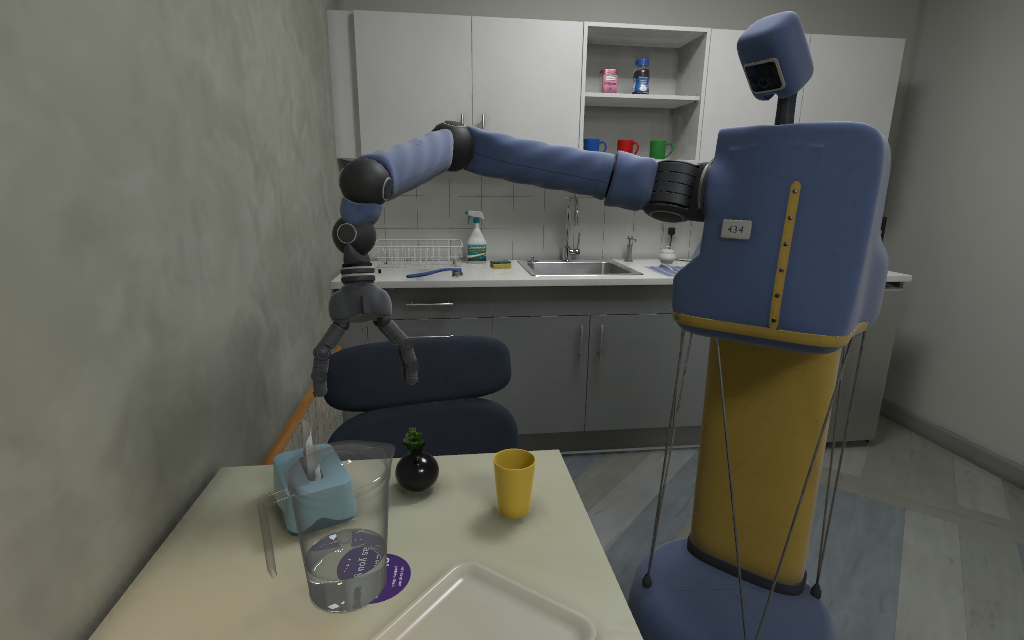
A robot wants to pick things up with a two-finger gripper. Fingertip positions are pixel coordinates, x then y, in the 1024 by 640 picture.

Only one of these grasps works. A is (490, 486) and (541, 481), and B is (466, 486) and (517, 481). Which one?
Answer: A

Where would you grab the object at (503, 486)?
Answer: [[488, 482], [537, 485]]

